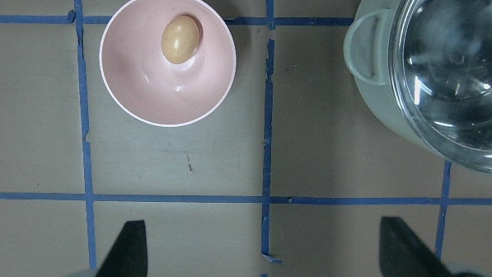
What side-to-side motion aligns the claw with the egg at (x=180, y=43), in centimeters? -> 7.1 cm left.
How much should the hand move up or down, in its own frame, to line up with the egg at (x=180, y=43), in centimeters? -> Shift 8.4 cm up.
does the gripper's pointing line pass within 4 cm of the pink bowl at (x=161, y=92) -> No.
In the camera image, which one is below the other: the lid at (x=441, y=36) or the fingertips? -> In the camera image, the fingertips are below the lid at (x=441, y=36).
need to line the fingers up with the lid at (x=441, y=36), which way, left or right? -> Right.
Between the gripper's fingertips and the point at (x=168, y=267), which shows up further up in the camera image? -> The gripper's fingertips are further up in the camera image.
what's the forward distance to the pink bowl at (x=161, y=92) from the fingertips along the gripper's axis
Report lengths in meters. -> About 0.318 m.
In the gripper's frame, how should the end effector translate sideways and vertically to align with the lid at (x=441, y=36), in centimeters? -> Shift 22.8 cm right and 9.1 cm up.
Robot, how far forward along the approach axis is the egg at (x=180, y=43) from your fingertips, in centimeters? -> 29.1 cm or so.
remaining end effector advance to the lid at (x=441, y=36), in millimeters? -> I'd say 284 mm.
